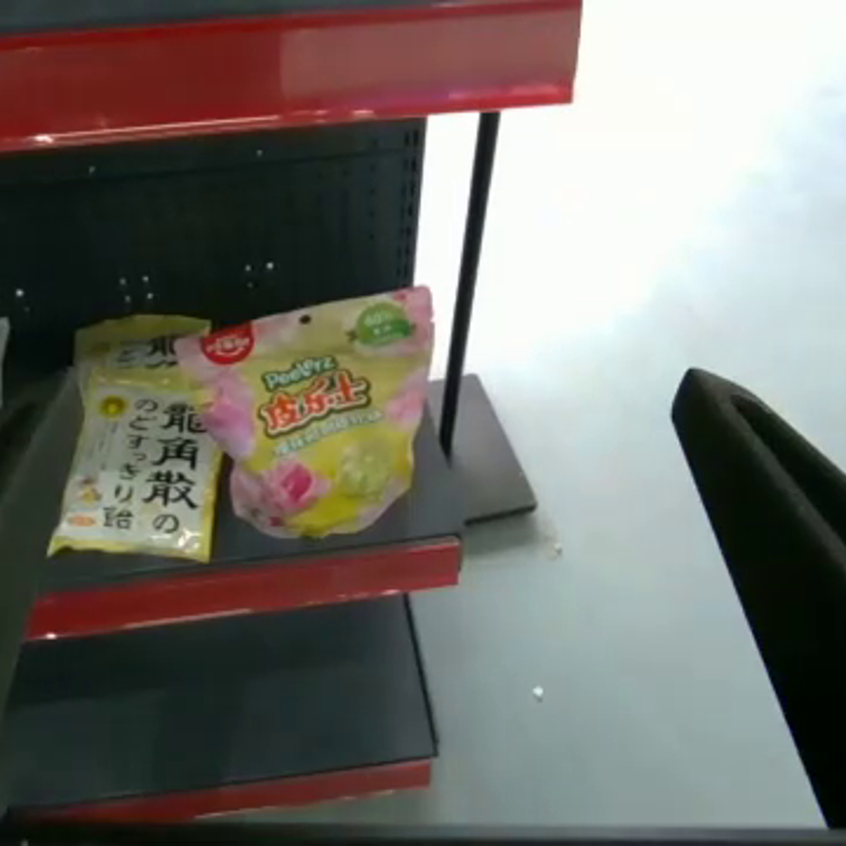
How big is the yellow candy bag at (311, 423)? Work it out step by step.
Actual size ~ 15.2 cm
Endpoints: (220, 443), (424, 399)
Size in the image = sqrt((424 - 220)**2 + (443 - 399)**2) = 209 px
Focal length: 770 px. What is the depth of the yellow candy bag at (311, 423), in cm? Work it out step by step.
Depth = focal length * actual size / size in the image = 770 * 15.2 / 209 = 56.0 cm
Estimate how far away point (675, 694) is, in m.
1.081
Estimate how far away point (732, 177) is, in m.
1.689
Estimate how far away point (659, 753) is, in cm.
103.6
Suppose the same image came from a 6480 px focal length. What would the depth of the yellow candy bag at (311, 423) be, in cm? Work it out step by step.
Depth = focal length * actual size / size in the image = 6480 * 15.2 / 209 = 471.3 cm
